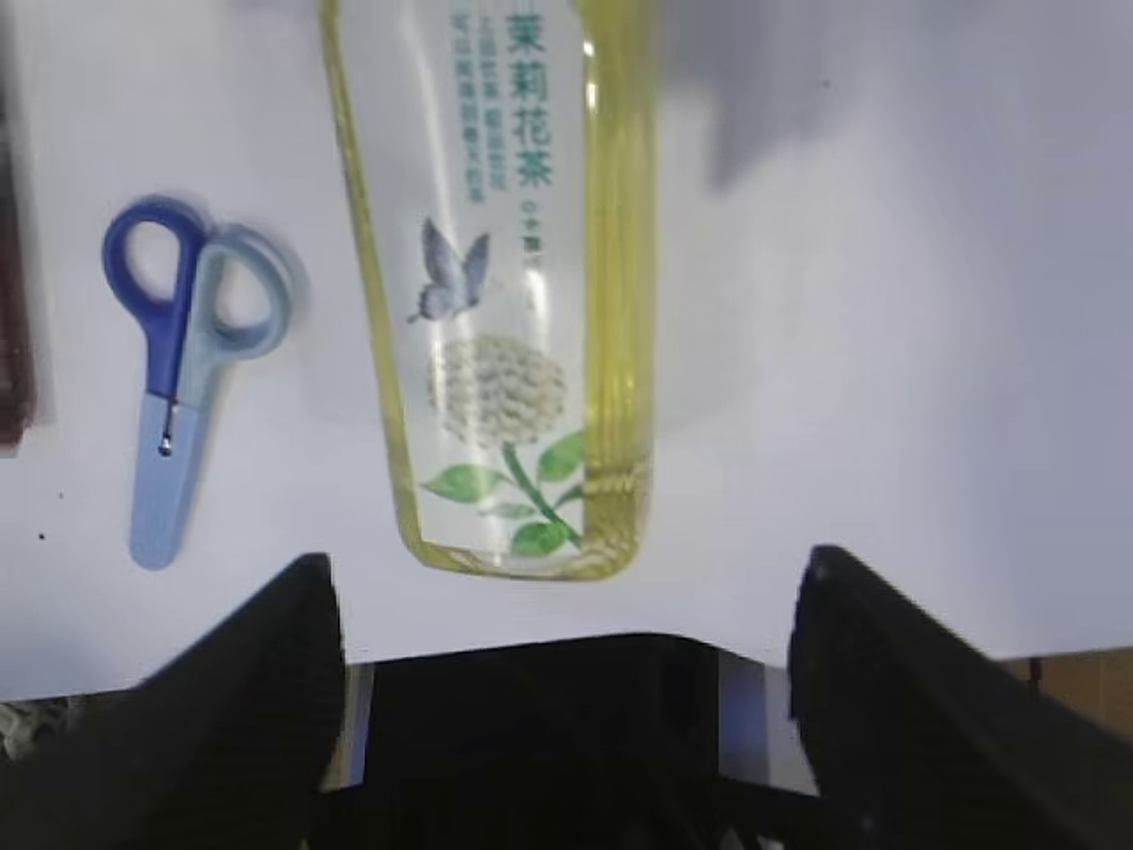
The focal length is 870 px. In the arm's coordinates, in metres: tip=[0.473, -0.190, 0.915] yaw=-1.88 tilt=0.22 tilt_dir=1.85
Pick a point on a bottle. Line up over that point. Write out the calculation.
Bottle: pixel (493, 115)
Spot straight below the gripper: (614, 353)
Error right in the picture: about -0.021 m
Error up in the picture: about 0.047 m
Picture right, in the arm's axes = (cos(yaw), sin(yaw)) = (cos(-1.88), sin(-1.88)) = (-0.304, -0.953)
Picture up, in the arm's axes = (-sin(yaw), cos(yaw)) = (0.953, -0.304)
Move = error right * picture right + error up * picture up = -0.021 * (-0.304, -0.953) + 0.047 * (0.953, -0.304) = (0.051, 0.006) m
Goal = tip + move = (0.473, -0.190) + (0.051, 0.006) = (0.524, -0.184) m
Length of the move = sqrt(0.051^2 + 0.006^2) = 0.051 m
Lined up before moving (within 0.02 m)? 0.051 >= 0.02, so no
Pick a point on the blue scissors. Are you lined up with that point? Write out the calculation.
Blue scissors: pixel (190, 344)
Spot straight below the gripper: (614, 353)
Error right in the picture: about -0.121 m
Error up in the picture: about -0.031 m
Picture right, in the arm's axes = (cos(yaw), sin(yaw)) = (cos(-1.88), sin(-1.88)) = (-0.304, -0.953)
Picture up, in the arm's axes = (-sin(yaw), cos(yaw)) = (0.953, -0.304)
Move = error right * picture right + error up * picture up = -0.121 * (-0.304, -0.953) + (-0.031) * (0.953, -0.304) = (0.007, 0.125) m
Goal = tip + move = (0.473, -0.190) + (0.007, 0.125) = (0.480, -0.065) m
Length of the move = sqrt(0.007^2 + 0.125^2) = 0.125 m
Lined up (within 0.02 m)? 0.125 >= 0.02, so no
